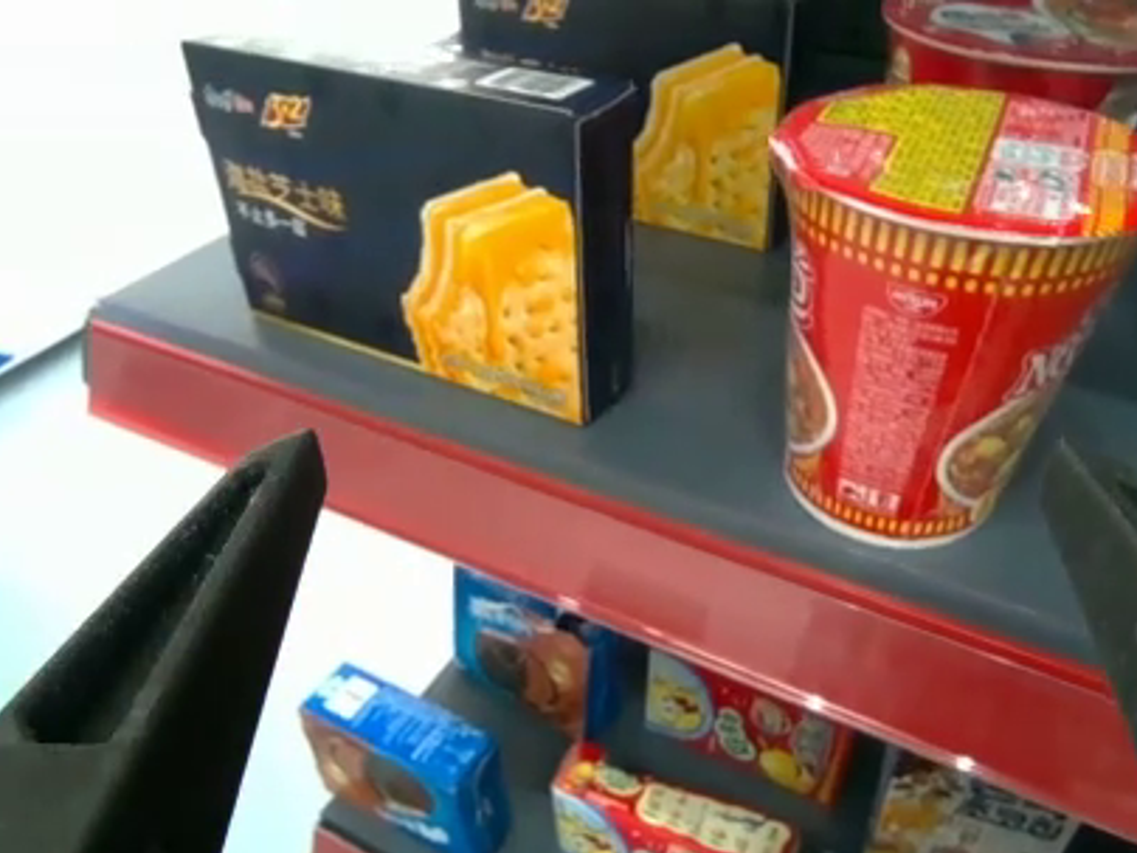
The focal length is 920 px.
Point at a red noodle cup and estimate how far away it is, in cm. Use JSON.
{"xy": [963, 297], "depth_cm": 20.5}
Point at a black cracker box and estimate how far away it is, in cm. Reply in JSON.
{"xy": [429, 212], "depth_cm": 30.3}
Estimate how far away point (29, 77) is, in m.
2.016
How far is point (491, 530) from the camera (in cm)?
32.3
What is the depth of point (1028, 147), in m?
0.223
